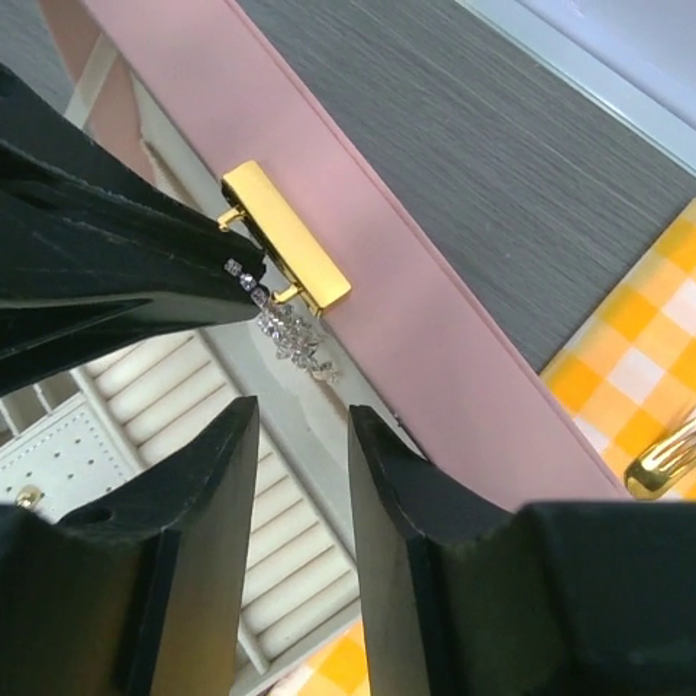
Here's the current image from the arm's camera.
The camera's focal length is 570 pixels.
Query: For a robot that picked up the polished gold metal clasp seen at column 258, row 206, which way would it carry it to reach the rectangular pink jewellery case seen at column 429, row 348, left or right in the frame?
Result: Right.
Query: The polished gold metal clasp is the goal: which vertical direction on screen gets the rectangular pink jewellery case seen at column 429, row 348 there?
Result: Up.
